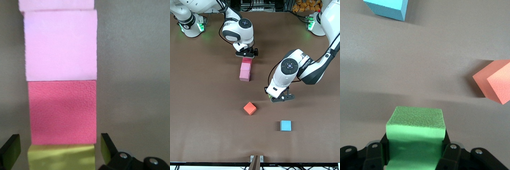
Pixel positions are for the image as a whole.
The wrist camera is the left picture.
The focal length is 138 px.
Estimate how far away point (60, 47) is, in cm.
11.8
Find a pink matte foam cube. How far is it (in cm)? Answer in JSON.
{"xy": [61, 45], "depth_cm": 11.8}
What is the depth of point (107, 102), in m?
0.179
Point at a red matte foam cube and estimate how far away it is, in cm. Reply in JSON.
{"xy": [63, 112], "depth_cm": 12.7}
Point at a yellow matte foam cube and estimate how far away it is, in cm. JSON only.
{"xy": [61, 157], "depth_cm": 13.0}
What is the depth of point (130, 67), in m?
0.176
